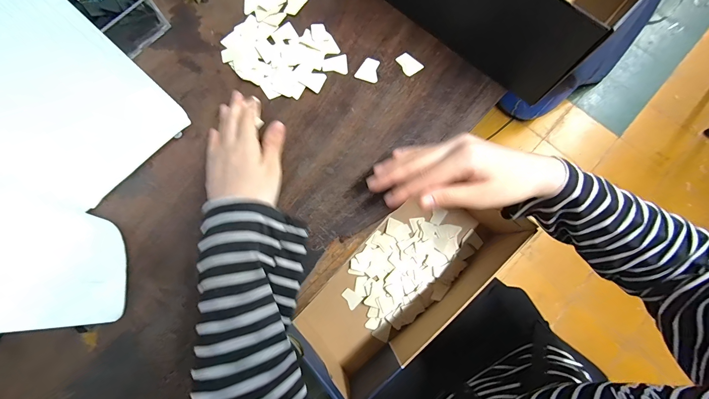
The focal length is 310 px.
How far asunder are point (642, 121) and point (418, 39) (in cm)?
129.3

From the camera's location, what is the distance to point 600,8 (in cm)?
43.1

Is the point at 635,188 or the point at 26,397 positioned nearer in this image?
the point at 26,397

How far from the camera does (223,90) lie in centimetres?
36.8

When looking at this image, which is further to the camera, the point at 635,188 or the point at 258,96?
the point at 635,188

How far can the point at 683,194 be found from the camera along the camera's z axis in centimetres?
106.9

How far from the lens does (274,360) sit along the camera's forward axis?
0.26m

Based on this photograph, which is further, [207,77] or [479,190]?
[207,77]

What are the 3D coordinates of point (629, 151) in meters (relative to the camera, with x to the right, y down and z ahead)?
(1.018, -0.176, 1.146)

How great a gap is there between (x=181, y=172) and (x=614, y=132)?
1.46 metres

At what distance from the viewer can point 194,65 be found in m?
0.38

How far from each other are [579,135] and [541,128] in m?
0.14

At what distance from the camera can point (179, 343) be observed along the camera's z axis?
0.983 feet

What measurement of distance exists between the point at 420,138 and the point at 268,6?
257 mm

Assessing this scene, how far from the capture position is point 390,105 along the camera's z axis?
0.36 m

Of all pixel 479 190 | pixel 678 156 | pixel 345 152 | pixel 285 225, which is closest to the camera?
pixel 479 190

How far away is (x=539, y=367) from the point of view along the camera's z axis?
408 mm

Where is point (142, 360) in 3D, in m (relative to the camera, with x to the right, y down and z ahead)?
(-0.201, 0.153, 0.294)

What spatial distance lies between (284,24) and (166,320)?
362 mm

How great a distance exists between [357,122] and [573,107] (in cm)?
116.4

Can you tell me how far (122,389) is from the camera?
0.29 metres

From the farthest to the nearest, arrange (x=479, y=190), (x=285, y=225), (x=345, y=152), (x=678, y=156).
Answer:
(x=678, y=156) → (x=345, y=152) → (x=285, y=225) → (x=479, y=190)

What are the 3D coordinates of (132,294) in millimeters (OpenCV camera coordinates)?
(-219, 94, 306)
